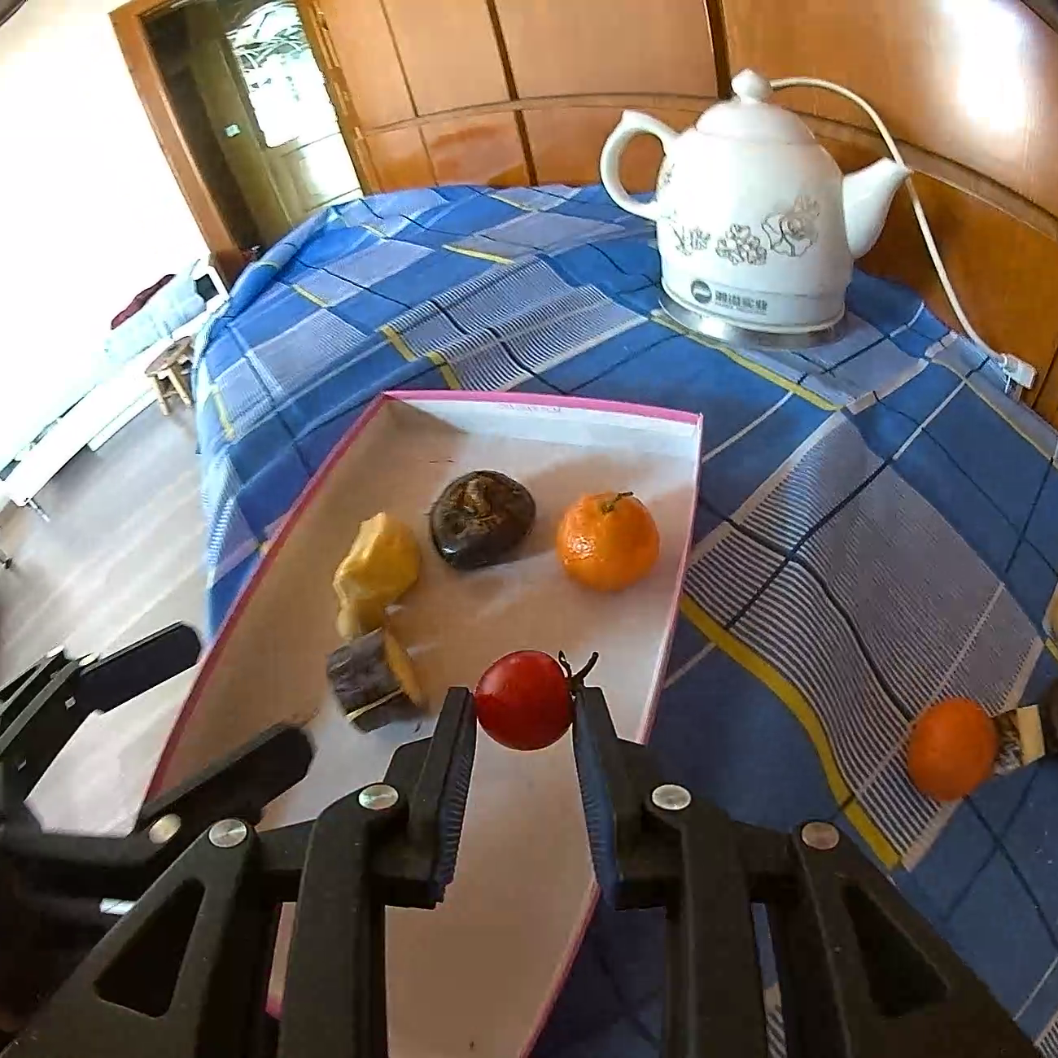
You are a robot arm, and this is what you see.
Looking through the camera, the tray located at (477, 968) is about 13.1 cm away.
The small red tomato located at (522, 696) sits 11.7 cm from the camera.
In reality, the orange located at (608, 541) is 4.0 cm wide.
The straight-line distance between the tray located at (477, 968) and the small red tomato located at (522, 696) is 10.9 cm.
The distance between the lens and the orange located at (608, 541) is 18.5 cm.
